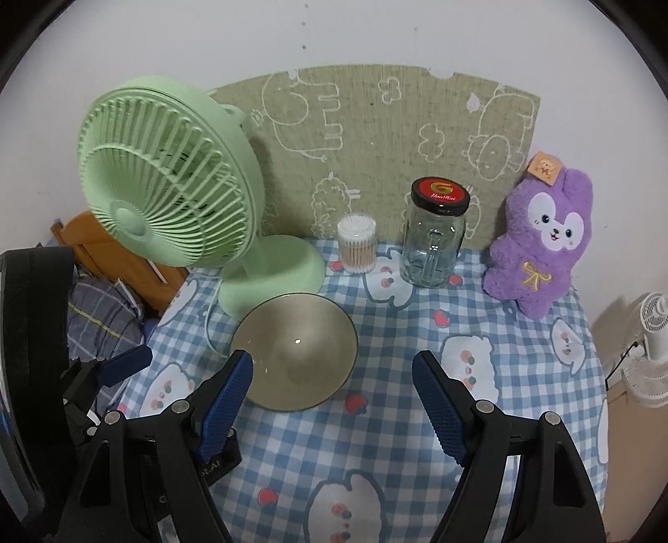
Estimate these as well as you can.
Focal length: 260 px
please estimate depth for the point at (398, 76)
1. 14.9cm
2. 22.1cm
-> 2. 22.1cm
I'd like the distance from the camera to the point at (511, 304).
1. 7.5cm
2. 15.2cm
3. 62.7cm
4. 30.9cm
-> 4. 30.9cm
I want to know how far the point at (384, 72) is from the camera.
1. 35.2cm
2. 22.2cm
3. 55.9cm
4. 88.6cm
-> 2. 22.2cm
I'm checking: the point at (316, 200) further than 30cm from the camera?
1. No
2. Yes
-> 2. Yes
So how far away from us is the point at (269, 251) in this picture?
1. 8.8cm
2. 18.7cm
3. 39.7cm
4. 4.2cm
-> 3. 39.7cm
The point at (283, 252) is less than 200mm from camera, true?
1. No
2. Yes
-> 1. No
